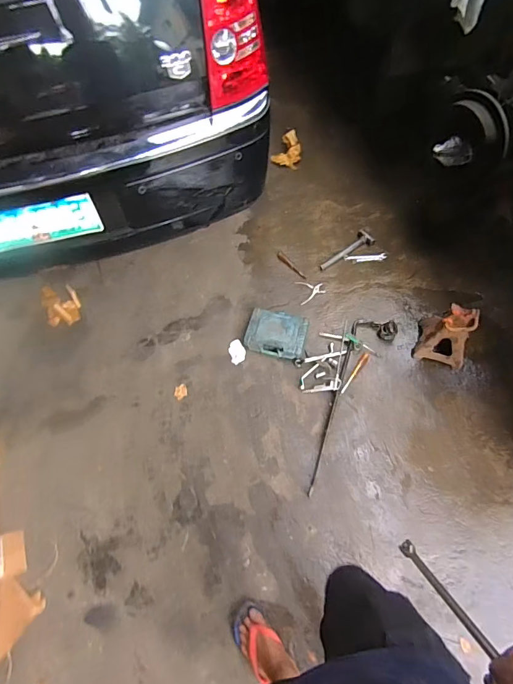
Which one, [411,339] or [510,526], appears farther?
[411,339]

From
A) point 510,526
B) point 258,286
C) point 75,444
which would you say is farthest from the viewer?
point 258,286

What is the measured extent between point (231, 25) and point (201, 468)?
1.35 metres

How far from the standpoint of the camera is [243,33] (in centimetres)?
114.7

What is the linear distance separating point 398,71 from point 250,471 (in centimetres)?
161.1

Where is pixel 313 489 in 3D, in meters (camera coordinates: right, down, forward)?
(0.192, 0.490, 1.330)

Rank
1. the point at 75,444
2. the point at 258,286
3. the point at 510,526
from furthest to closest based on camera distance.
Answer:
1. the point at 258,286
2. the point at 75,444
3. the point at 510,526

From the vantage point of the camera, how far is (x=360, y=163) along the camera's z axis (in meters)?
1.95

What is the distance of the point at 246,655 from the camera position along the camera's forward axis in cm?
110.6

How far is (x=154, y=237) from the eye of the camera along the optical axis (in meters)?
1.71

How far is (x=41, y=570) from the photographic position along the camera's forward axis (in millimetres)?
1256

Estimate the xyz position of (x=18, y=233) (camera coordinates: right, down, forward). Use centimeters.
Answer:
(-72.7, -33.2, 125.8)

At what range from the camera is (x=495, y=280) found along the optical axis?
5.467 ft

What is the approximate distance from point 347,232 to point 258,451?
1059 mm

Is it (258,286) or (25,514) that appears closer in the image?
(25,514)

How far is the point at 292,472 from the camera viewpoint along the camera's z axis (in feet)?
4.48

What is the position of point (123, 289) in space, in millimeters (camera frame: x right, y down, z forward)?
(-557, -222, 1710)

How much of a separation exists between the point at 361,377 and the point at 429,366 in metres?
0.27

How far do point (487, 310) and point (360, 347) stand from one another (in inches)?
21.50

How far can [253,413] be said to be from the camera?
147.0cm

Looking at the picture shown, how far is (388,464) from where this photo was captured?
53.65 inches

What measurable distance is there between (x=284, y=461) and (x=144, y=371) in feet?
2.07

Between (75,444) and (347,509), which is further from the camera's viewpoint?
(75,444)
